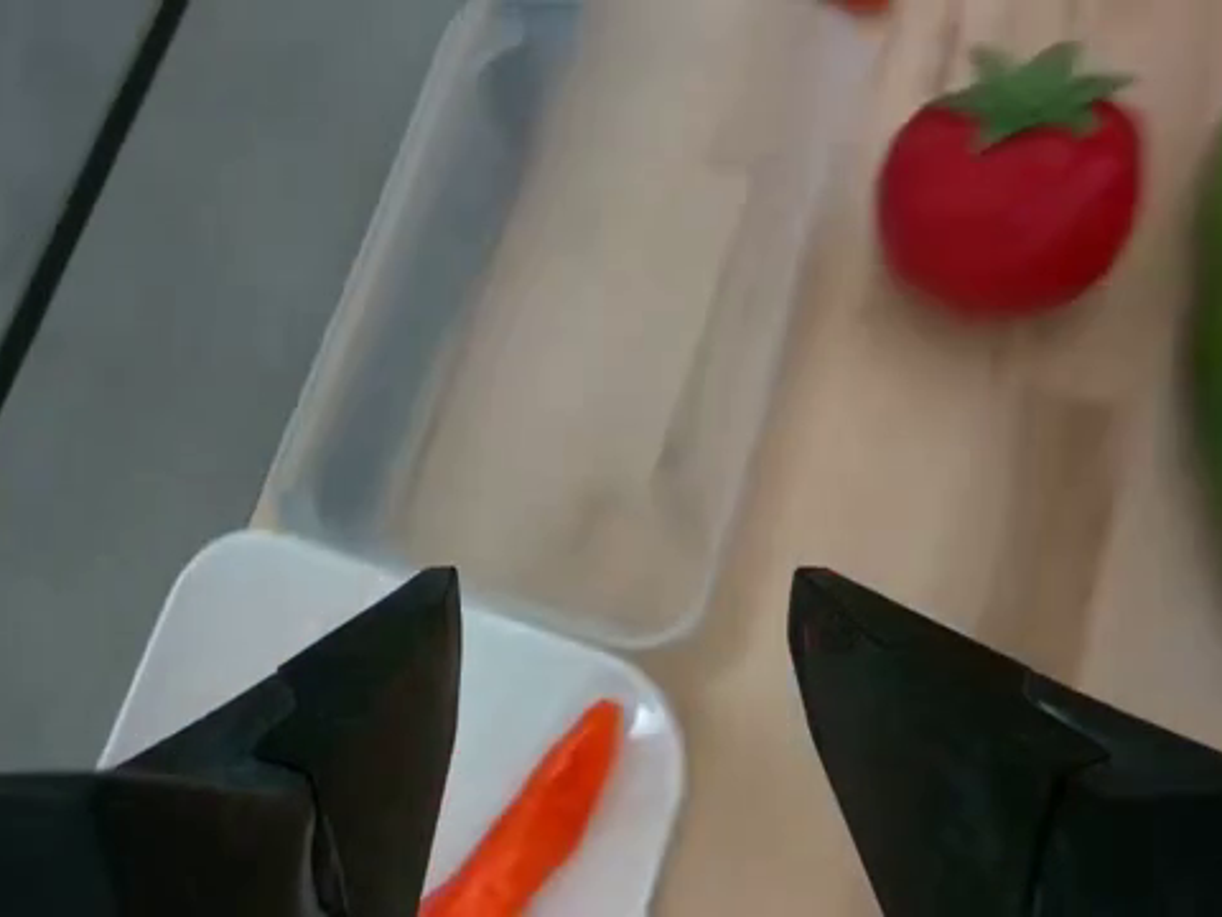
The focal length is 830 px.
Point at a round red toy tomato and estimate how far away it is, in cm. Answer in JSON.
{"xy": [1009, 192], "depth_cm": 20.7}
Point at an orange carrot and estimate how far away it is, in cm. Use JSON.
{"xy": [533, 839], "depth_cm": 23.7}
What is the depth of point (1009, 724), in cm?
6.5
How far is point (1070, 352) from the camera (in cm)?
25.0
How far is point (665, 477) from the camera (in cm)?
27.3
